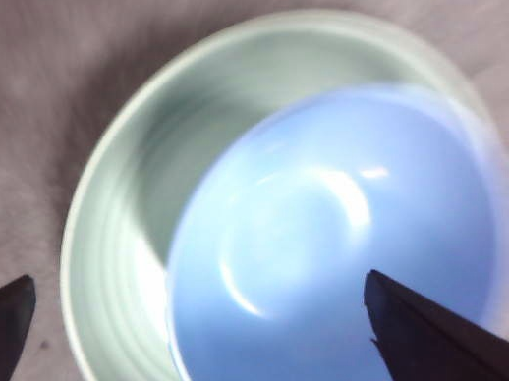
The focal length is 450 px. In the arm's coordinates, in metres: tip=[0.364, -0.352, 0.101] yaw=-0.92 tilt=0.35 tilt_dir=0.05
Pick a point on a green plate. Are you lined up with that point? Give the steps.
Green plate: at (267, 62)
Going straight down, the gripper lands at: (170, 235)
Gap right in the image ≈ 0.039 m
Gap up in the image ≈ 0.073 m
Image right, in the arm's axes = (cos(yaw), sin(yaw)) = (cos(-0.92), sin(-0.92)) = (0.606, -0.796)
Image up, in the arm's axes = (-sin(yaw), cos(yaw)) = (0.796, 0.606)
Move = gap right * image right + gap up * image up = 0.039 * (0.606, -0.796) + 0.073 * (0.796, 0.606) = (0.082, 0.013) m
Goal = tip + move = (0.364, -0.352) + (0.082, 0.013) = (0.446, -0.339) m
Length of the move = sqrt(0.082^2 + 0.013^2) = 0.083 m
Lined up (within 0.02 m)? 0.083 >= 0.02, so no
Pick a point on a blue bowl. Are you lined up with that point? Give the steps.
Blue bowl: at (359, 180)
Going straight down, the gripper lands at: (170, 235)
Gap right in the image ≈ 0.084 m
Gap up in the image ≈ 0.023 m
Image right, in the arm's axes = (cos(yaw), sin(yaw)) = (cos(-0.92), sin(-0.92)) = (0.606, -0.796)
Image up, in the arm's axes = (-sin(yaw), cos(yaw)) = (0.796, 0.606)
Move = gap right * image right + gap up * image up = 0.084 * (0.606, -0.796) + 0.023 * (0.796, 0.606) = (0.069, -0.053) m
Goal = tip + move = (0.364, -0.352) + (0.069, -0.053) = (0.433, -0.405) m
Length of the move = sqrt(0.069^2 + (-0.053)^2) = 0.087 m
Lined up (within 0.02 m)? 0.087 >= 0.02, so no
